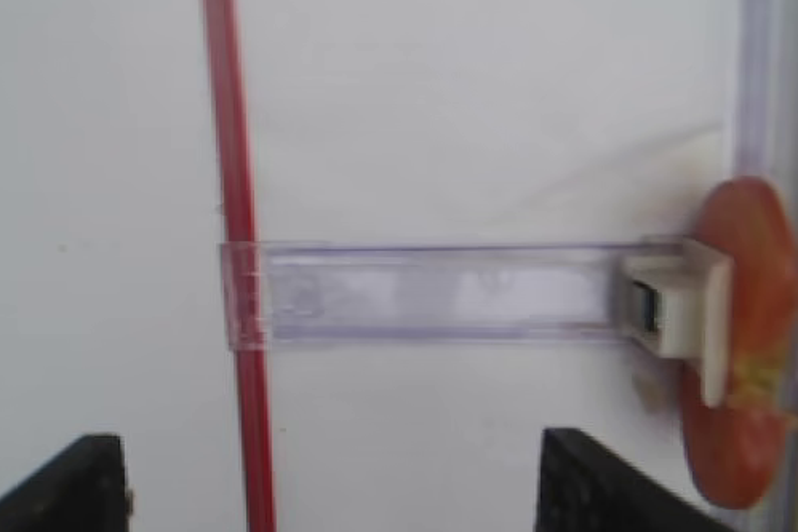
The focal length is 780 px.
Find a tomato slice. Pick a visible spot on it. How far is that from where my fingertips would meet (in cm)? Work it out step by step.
Where the fingertips would meet: at (333, 487), depth ≈ 12.1 cm
Tomato slice: at (734, 440), depth ≈ 21.7 cm
Forward = object depth - fingertip depth = 21.7 - 12.1 = 9.6 cm
Right of the fingertips ≈ 11.1 cm
Down from the fingertips ≈ 0.9 cm
Straight-line distance = sqrt(forward^2 + right^2 + down^2) = sqrt(9.6^2 + 11.1^2 + 0.9^2) = 14.7 cm
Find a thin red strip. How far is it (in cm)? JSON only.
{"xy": [219, 3], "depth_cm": 25.5}
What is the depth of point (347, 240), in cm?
27.0
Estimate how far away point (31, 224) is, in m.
0.28
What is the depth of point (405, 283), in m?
0.27
